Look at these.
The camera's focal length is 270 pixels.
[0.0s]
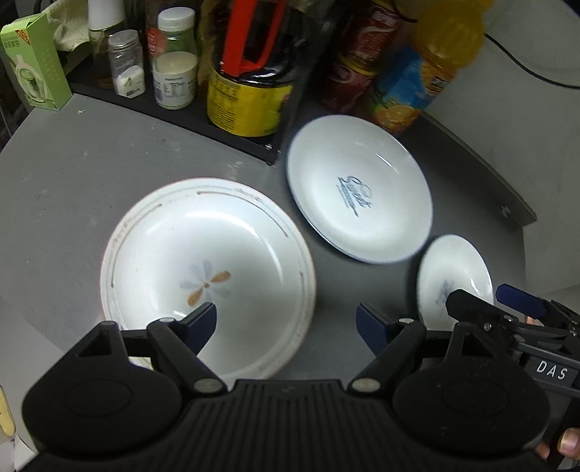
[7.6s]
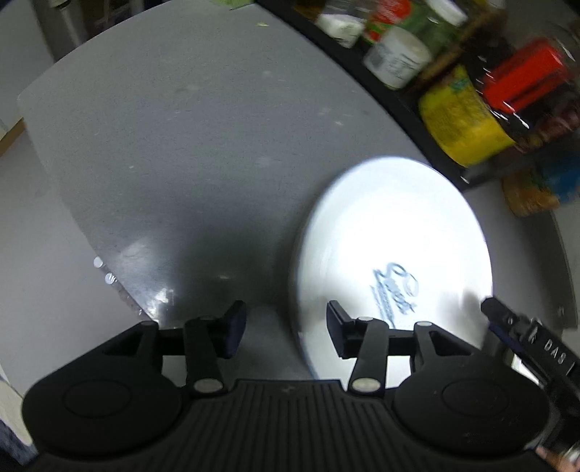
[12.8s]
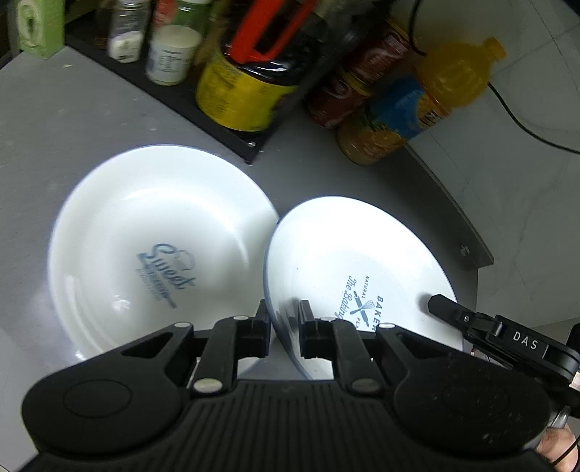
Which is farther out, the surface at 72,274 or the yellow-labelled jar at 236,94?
The yellow-labelled jar at 236,94 lies farther out.
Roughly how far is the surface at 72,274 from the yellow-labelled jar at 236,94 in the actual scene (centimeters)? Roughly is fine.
Around 21 cm.
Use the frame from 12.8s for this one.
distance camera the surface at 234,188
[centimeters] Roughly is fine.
Looks like 24 cm.
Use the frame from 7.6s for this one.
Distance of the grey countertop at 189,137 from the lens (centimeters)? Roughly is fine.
19 cm or so.
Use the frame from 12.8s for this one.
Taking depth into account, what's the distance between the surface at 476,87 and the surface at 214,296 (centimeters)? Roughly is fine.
About 37 cm, straight-line.
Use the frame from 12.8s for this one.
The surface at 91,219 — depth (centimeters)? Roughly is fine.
I'd say 18 cm.
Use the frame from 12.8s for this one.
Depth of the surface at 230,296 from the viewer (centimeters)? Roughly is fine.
Its depth is about 24 cm.
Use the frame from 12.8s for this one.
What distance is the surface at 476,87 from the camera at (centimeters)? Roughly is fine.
22 cm from the camera.
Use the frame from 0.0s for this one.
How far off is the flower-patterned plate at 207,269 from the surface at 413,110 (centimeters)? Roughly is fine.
About 32 cm apart.
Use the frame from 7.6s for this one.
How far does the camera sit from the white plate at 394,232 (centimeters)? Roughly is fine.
Looks like 22 cm.
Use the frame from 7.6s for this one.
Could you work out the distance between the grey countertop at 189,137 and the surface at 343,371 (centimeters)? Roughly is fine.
Roughly 21 cm in a straight line.
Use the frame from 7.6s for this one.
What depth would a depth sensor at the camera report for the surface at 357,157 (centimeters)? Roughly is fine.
That's 24 cm.
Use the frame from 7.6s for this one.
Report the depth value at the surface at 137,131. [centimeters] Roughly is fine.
18 cm or so.
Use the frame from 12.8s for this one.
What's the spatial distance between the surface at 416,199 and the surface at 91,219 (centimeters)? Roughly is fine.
Just about 50 cm.
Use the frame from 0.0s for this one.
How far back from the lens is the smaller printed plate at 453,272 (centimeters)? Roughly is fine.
Maybe 34 cm.
